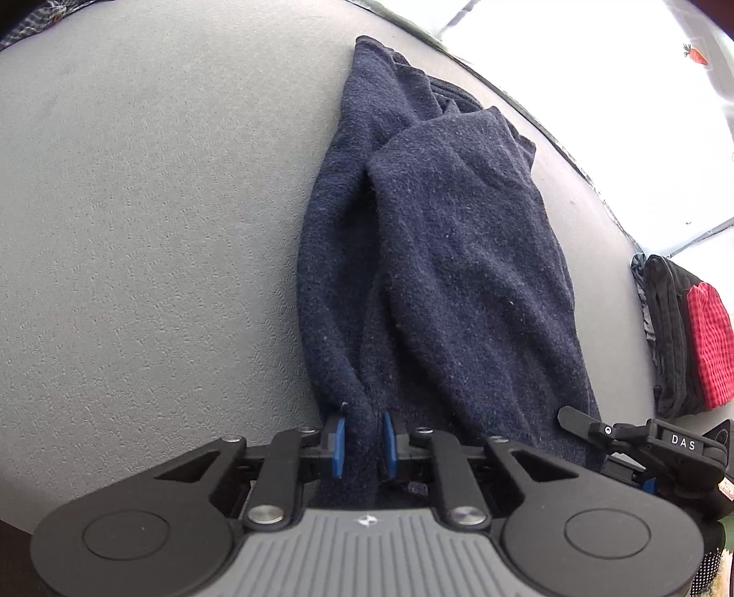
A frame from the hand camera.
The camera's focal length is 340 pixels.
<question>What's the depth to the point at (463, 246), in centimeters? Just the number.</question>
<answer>18.8</answer>
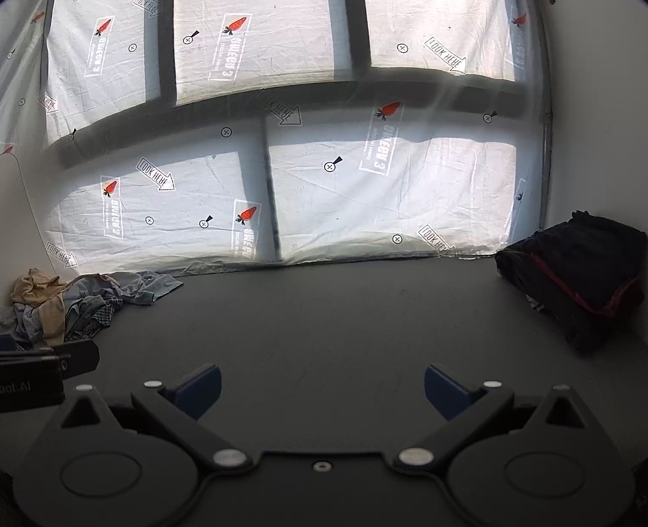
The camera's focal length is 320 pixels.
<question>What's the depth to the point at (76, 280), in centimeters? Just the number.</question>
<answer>73.4</answer>
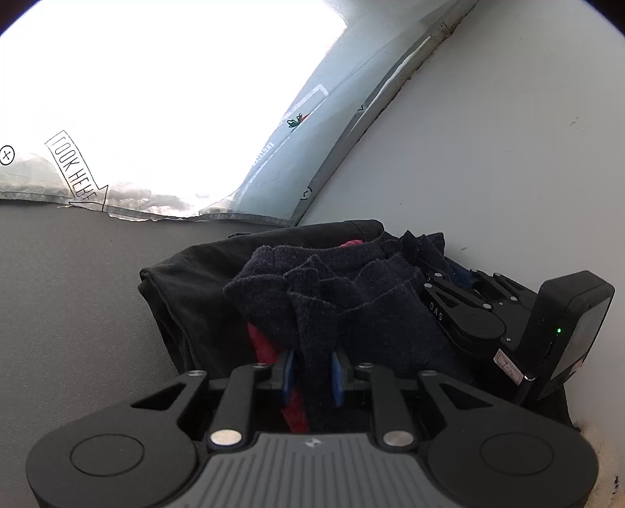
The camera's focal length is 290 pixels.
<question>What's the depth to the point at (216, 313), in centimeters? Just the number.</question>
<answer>18.8</answer>
